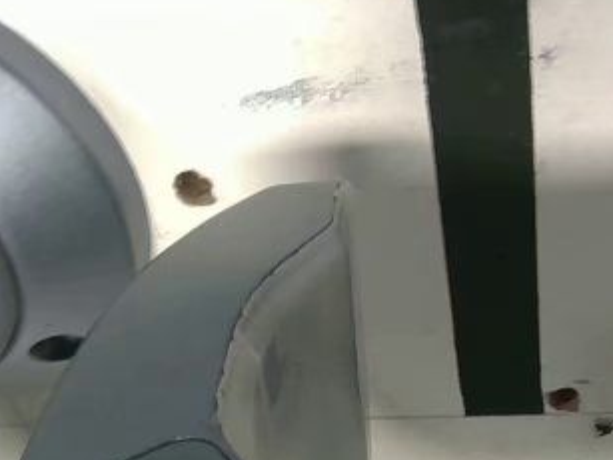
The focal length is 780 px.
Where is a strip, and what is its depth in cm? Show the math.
Position in the image: (480, 79)
Edge pixels: (429, 100), (532, 89)
Apparent size = √((532 − 429)² + (100 − 89)²) = 104 px
Physical size ≈ 2.0 cm
Distance from the camera = focal length × physical size ÷ apparent size = 780 × 2.0 ÷ 104 = 15.0 cm
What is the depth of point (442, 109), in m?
0.153
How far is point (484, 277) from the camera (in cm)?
17.5
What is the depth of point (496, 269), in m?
0.174
